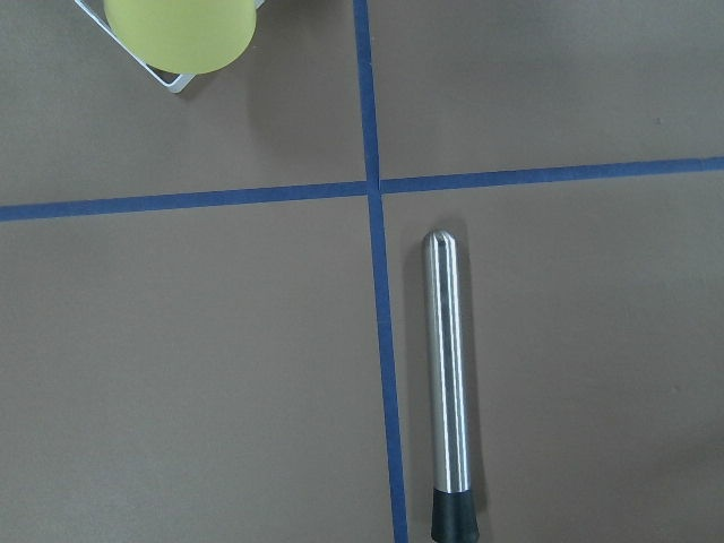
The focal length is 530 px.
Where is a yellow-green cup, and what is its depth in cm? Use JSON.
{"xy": [179, 36], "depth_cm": 26.3}
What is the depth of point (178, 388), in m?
0.36
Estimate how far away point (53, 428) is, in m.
0.36
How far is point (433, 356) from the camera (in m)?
0.36
